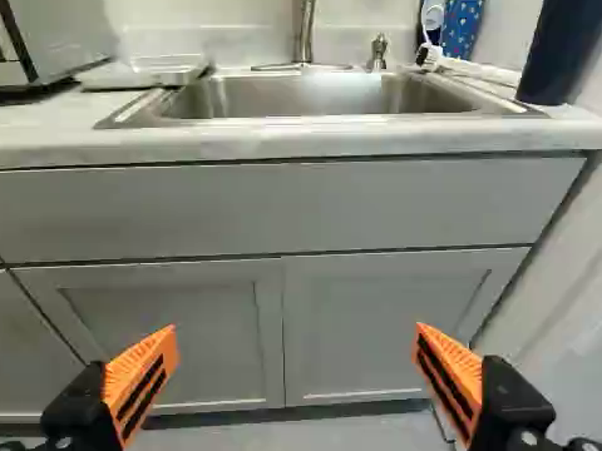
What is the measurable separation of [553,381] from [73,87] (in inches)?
41.95

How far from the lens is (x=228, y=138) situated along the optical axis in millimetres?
402

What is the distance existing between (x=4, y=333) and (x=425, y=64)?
108.5 centimetres

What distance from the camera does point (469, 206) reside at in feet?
1.59

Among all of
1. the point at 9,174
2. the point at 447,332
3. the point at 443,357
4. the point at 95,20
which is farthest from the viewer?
the point at 95,20

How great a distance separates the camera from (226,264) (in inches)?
20.00

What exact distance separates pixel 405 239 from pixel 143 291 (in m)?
0.47

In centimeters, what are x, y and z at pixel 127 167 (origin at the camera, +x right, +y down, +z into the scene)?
(-23.2, -7.6, 40.6)

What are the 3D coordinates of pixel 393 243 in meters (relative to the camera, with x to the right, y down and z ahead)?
(0.156, 0.033, 0.513)

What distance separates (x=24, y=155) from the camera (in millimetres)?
386

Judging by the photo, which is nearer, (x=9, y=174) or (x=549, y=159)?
(x=9, y=174)

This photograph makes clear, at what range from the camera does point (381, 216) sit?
481 millimetres

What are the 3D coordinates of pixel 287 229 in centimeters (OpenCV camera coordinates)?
(-2.1, 0.9, 48.0)

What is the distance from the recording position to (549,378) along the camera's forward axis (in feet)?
1.60

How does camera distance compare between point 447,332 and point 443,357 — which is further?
point 447,332

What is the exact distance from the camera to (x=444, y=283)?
0.58 m

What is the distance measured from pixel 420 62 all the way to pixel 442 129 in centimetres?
45.5

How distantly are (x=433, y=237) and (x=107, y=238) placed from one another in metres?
0.53

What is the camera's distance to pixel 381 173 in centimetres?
44.4

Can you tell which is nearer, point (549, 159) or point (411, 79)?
point (549, 159)

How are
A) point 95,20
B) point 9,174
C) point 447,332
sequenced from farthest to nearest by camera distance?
point 95,20, point 447,332, point 9,174

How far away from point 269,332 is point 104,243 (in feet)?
1.15

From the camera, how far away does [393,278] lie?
0.56 m
